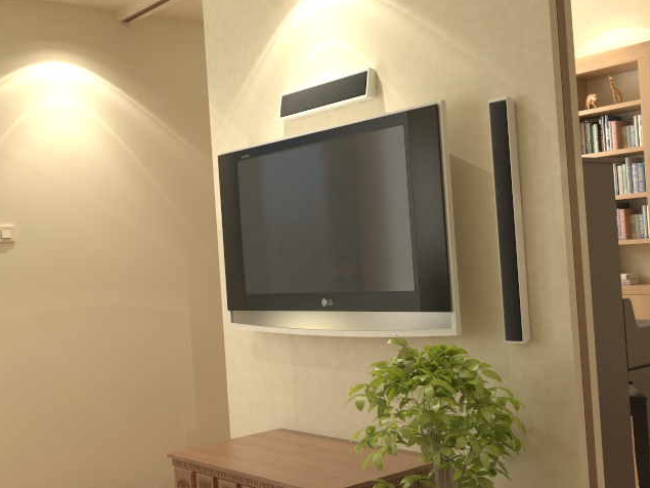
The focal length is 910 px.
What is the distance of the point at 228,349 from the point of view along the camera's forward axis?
4196 millimetres

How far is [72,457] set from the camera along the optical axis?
185 inches

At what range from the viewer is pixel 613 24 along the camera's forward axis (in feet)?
20.3

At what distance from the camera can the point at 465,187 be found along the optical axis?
9.78 feet

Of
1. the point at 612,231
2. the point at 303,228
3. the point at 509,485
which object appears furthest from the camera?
the point at 303,228

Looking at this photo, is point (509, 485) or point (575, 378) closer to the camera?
point (575, 378)

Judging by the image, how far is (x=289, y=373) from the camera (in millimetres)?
3826

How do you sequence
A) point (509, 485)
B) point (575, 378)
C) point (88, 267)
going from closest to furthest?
point (575, 378), point (509, 485), point (88, 267)

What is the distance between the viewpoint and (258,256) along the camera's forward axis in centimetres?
376

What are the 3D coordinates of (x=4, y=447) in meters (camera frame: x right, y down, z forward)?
(-1.54, 0.98, 4.49)

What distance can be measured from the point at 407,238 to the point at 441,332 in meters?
0.34

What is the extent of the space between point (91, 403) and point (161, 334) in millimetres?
518

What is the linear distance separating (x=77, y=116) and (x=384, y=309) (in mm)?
2392

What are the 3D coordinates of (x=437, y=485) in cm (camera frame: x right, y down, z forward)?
(34, 73, 272)

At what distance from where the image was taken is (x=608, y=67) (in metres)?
5.91

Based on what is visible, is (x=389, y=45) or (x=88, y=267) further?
(x=88, y=267)

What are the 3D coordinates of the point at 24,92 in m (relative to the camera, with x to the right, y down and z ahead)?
(-1.50, -0.76, 4.64)

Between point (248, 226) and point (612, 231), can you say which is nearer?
point (612, 231)

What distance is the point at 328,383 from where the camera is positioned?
3.62 metres

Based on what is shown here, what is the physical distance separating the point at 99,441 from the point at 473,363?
2.72 metres

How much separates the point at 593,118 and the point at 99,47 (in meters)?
3.41

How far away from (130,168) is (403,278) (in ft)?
7.75

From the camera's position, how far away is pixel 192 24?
5.25m
